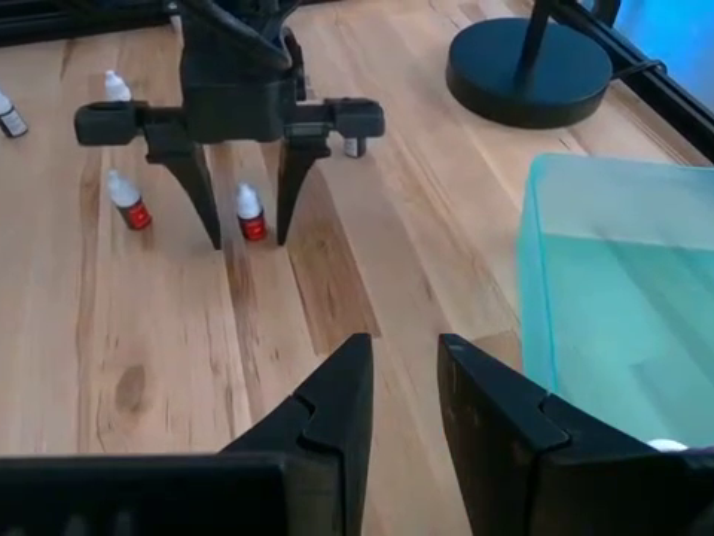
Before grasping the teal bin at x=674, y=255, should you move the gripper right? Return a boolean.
true
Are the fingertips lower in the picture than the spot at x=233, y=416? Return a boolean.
False.
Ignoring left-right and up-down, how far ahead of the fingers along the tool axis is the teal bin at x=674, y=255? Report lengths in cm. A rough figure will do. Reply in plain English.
The along-axis distance from the fingertips to the teal bin at x=674, y=255 works out to 23 cm.
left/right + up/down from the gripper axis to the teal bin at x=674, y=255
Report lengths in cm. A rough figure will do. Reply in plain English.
The in-plane displacement from the gripper axis to the teal bin at x=674, y=255 amounts to 21 cm right and 6 cm down.
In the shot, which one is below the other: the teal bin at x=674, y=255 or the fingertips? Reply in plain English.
In the shot, the fingertips are below the teal bin at x=674, y=255.
